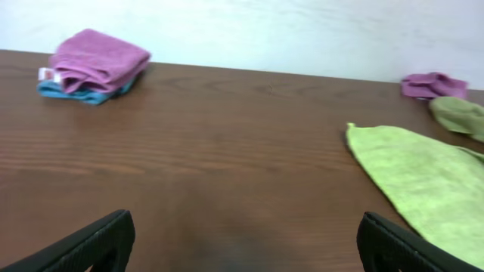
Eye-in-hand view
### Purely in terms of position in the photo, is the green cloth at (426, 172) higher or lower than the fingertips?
higher

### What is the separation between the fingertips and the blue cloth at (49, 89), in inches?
17.7 in

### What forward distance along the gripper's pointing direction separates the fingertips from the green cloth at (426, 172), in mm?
263 mm

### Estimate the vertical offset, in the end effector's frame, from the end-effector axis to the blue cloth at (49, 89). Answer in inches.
1.3 in down

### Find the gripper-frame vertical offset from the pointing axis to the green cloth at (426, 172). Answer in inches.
6.2 in down

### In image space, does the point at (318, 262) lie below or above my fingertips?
below

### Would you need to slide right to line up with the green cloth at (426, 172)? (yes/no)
yes

